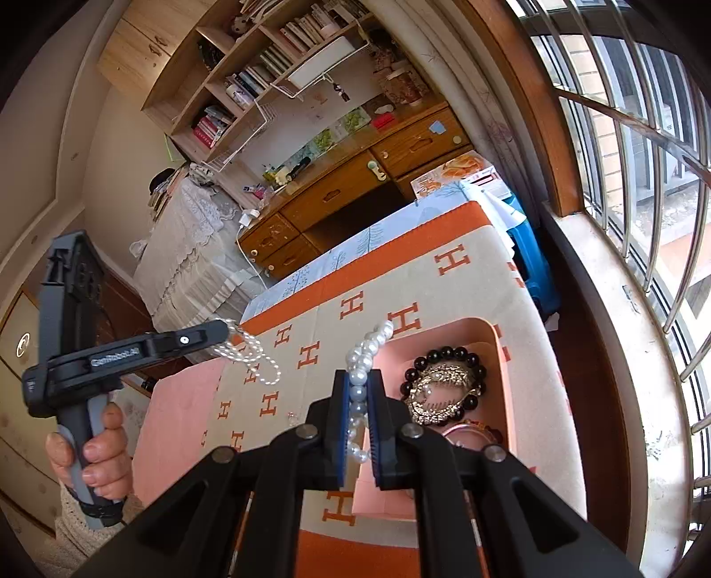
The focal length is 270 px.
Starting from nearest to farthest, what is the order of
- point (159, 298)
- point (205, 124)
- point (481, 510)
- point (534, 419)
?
point (481, 510)
point (534, 419)
point (205, 124)
point (159, 298)

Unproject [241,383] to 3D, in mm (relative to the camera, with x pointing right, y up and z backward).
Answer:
(-247, -165, -530)

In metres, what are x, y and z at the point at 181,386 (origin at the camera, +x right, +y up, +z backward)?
(-0.951, -0.431, -1.208)

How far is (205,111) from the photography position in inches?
40.75

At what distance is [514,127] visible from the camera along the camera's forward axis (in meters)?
0.639

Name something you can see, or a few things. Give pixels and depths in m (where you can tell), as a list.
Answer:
- large-pearl bracelet [367, 356]
- orange-and-cream H-patterned blanket [311, 356]: 0.431 m
- pink bangle [467, 431]
- gold chain bracelet [445, 378]

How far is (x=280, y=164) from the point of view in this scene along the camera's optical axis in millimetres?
1452

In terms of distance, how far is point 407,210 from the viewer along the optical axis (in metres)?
0.518

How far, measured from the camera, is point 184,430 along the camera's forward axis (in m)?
0.905

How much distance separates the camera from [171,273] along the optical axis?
1565mm

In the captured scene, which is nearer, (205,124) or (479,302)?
(479,302)

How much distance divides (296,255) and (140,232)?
5.428ft

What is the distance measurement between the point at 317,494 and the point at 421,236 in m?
0.408

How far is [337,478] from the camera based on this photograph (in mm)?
63

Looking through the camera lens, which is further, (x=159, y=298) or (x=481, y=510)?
(x=159, y=298)

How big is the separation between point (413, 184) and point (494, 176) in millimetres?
268

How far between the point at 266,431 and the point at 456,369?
310 millimetres

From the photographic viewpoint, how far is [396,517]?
0.166m
